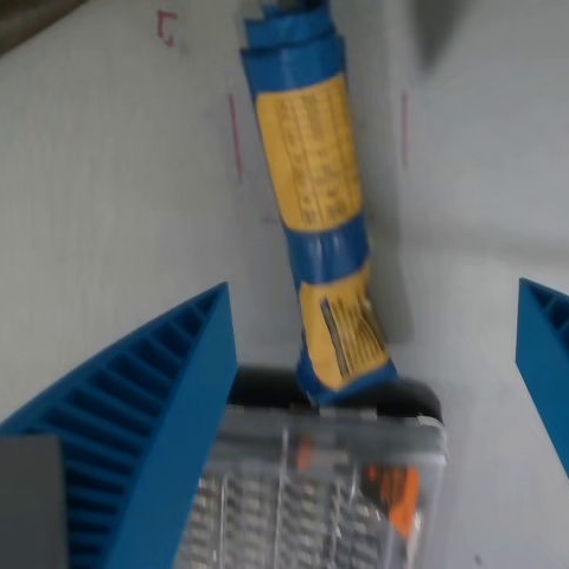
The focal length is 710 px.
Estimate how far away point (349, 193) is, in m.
0.26
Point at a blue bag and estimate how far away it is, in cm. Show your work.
Position in the image: (318, 202)
Endpoints: (278, 207), (361, 192)
Size in pixels = sqrt((361 - 278)^2 + (207 - 192)^2) = 84 px
True size: about 3.1 cm
Depth = focal length * true size / size in pixels = 710 * 3.1 / 84 = 26.2 cm
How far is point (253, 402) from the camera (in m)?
0.33
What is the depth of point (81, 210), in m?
0.29
